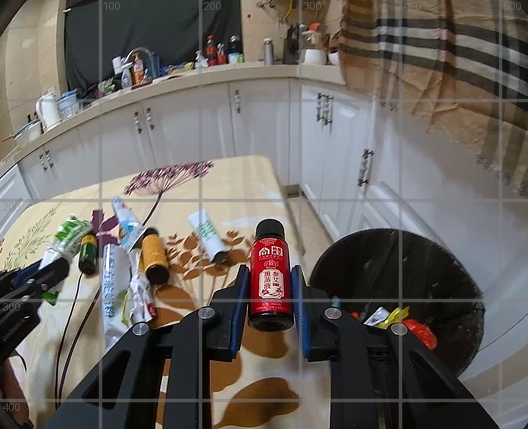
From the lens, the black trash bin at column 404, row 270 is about 12.3 inches away.
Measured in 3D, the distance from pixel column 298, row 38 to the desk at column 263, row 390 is 60.3 inches.
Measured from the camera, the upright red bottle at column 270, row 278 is 4.2 inches away.
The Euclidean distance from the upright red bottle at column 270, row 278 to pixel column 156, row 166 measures 45.6 inches.
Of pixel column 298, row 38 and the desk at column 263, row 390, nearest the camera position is the desk at column 263, row 390.
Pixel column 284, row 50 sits 44.5 inches from the camera.
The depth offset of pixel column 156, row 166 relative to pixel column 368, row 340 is 39.3 inches.
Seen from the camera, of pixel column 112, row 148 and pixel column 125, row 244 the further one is pixel column 112, row 148.
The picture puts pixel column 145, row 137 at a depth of 37.5 inches.
